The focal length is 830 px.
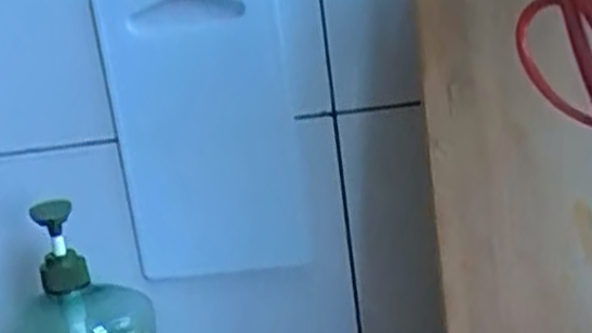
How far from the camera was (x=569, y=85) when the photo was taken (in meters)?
0.44

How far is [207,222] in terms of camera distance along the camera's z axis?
71.2 centimetres

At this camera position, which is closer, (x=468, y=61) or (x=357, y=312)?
(x=468, y=61)

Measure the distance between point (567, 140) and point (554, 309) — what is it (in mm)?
135

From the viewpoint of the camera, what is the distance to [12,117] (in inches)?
27.98

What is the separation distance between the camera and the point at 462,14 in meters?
0.62

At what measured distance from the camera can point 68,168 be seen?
71.3cm

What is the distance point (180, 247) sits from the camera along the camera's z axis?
0.72 metres

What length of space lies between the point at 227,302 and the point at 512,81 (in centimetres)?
31.4

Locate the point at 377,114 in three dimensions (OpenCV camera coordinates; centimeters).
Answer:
(6.4, -4.2, 65.7)

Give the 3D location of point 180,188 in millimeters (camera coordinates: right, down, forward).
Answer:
(-99, 19, 709)

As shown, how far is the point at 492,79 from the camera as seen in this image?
57.9 centimetres

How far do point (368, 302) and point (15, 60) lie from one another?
36.3 cm

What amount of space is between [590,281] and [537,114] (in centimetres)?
14.8

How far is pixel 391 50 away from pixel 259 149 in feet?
0.46

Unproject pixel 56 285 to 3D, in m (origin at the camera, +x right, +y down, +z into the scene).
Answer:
(-0.189, 0.094, 0.650)

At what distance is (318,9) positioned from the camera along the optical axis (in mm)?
685

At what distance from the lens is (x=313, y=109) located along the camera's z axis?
0.70 metres

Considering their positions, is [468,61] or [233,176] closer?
[468,61]

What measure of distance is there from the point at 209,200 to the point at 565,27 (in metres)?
0.38

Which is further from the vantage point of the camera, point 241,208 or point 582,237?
point 241,208
